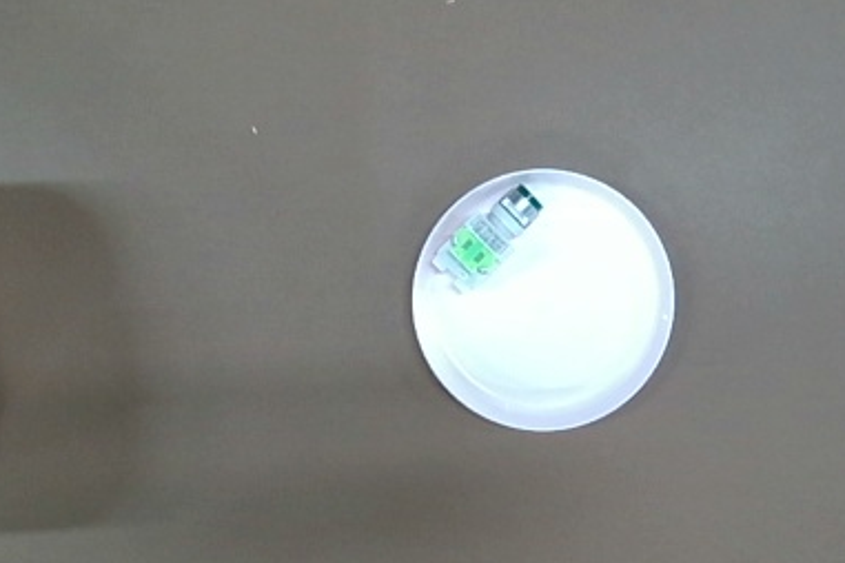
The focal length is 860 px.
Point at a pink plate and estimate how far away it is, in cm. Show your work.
Pixel: (575, 344)
Opposite edges: (411, 300), (675, 300)
Size in pixels = 675 - 411 = 264 px
Actual size ≈ 18.7 cm
Depth = focal length * actual size / size in pixels = 860 * 18.7 / 264 = 60.9 cm
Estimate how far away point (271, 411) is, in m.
0.630
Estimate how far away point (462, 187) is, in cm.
61.4
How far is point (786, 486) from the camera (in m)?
0.629
